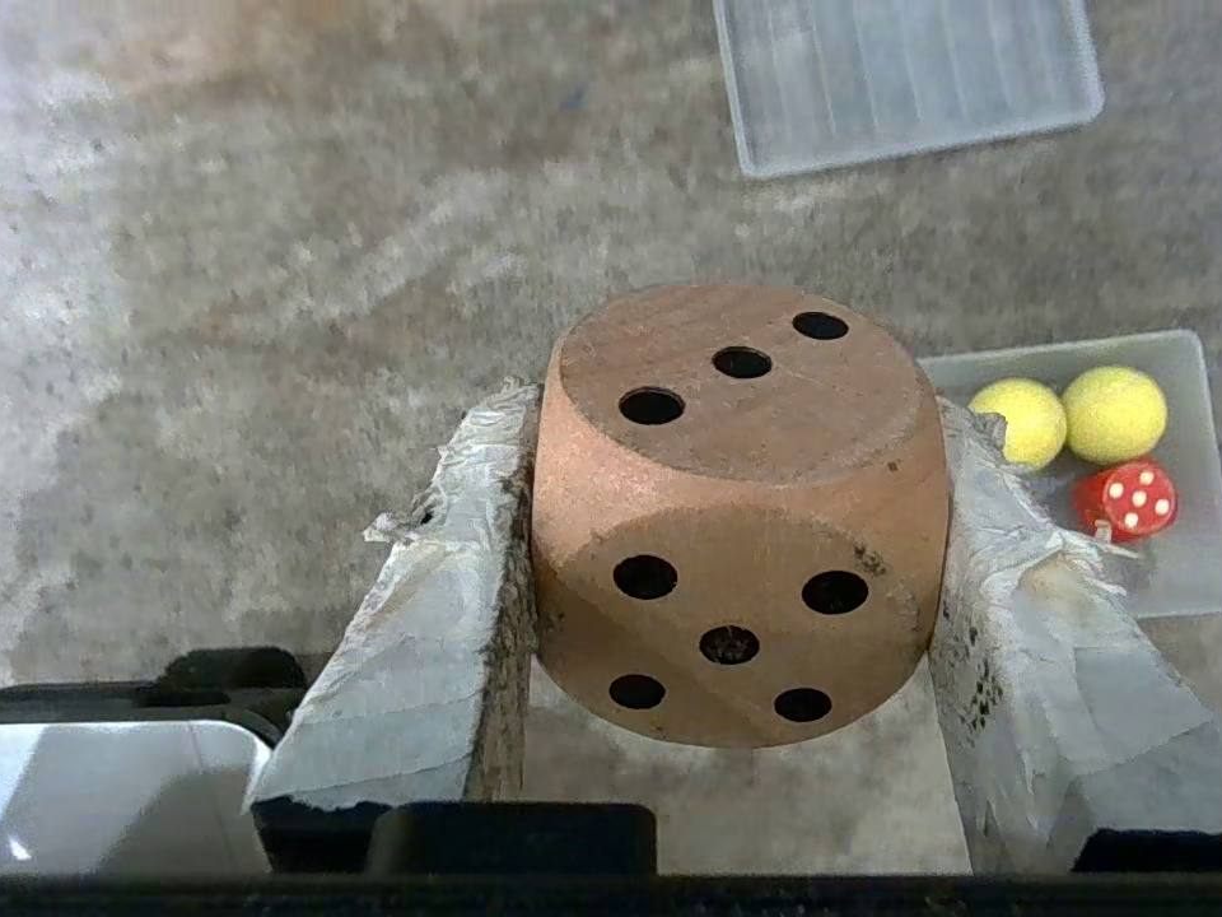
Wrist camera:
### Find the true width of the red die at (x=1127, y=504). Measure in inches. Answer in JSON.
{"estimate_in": 2.5}

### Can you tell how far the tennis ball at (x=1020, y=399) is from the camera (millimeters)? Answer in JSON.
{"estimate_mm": 541}

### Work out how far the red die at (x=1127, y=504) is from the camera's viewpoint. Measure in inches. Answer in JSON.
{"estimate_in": 21.0}

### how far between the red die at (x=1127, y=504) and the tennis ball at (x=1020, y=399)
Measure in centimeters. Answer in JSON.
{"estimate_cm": 9.7}

